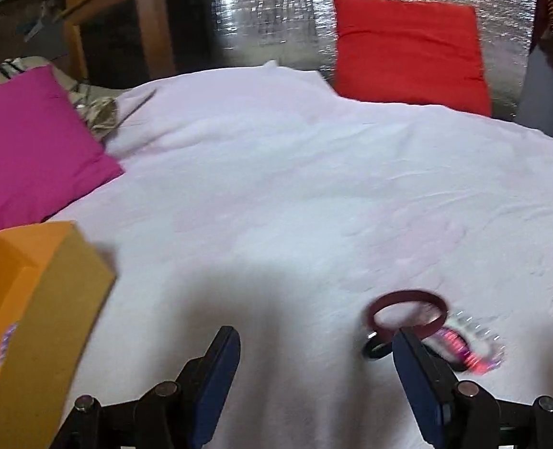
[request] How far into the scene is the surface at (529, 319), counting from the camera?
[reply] 0.137 metres.
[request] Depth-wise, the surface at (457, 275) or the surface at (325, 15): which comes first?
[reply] The surface at (457, 275).
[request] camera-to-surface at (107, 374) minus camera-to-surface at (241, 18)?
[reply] -0.619 metres.
